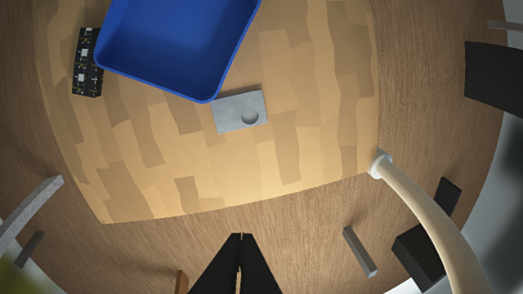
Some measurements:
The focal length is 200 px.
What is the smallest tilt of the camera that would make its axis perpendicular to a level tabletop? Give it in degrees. 24
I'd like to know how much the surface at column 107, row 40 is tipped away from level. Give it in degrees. 90
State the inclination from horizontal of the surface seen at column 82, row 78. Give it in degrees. 0
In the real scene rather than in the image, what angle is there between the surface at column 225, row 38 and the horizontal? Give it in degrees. 0
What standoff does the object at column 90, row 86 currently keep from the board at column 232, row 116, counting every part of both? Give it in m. 0.277
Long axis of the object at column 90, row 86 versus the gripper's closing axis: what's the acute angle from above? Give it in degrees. 74
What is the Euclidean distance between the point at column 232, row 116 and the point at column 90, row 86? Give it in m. 0.351
